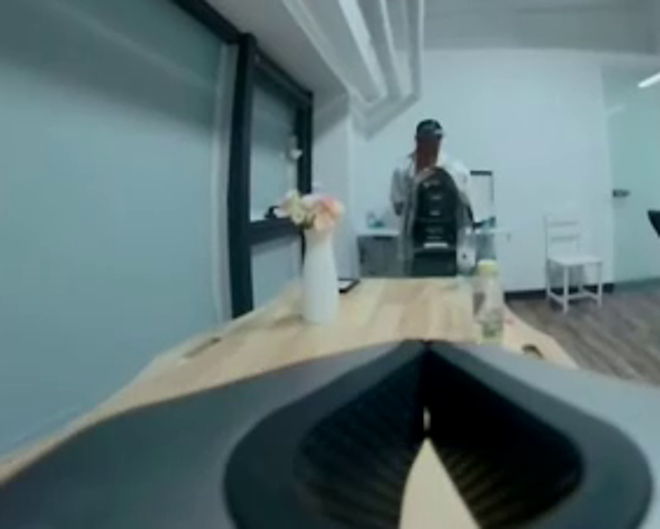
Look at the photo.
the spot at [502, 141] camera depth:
2.873 m
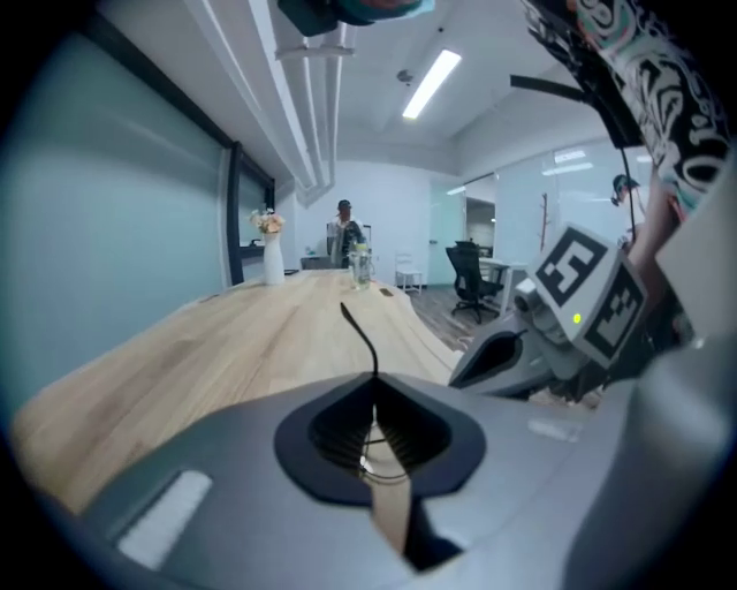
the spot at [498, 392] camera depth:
0.115 m
